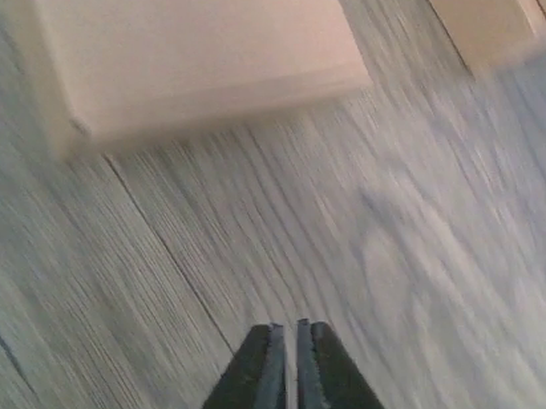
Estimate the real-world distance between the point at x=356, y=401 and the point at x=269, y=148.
About 18.2 cm
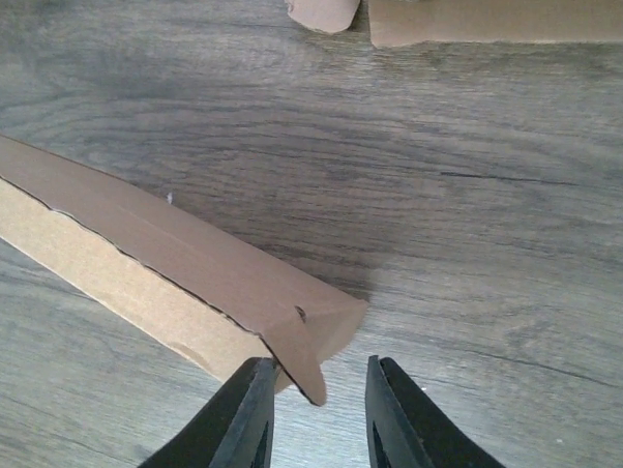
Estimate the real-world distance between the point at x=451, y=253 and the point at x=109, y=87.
About 29.2 cm
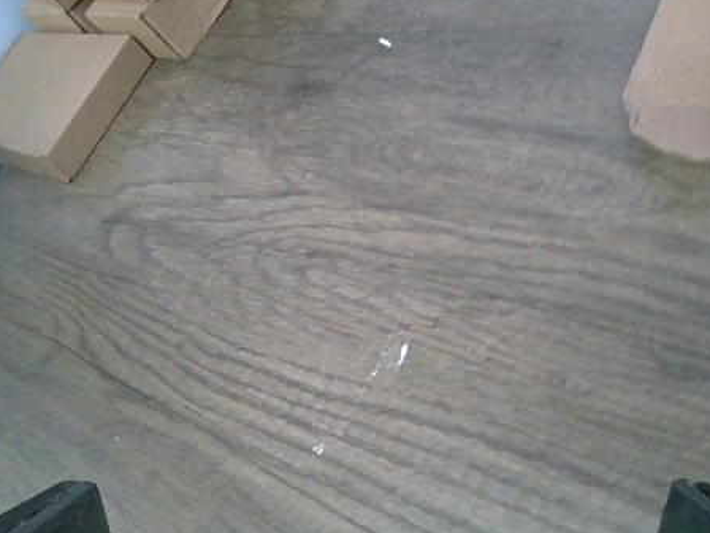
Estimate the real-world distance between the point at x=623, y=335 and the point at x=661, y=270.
About 3.5 cm
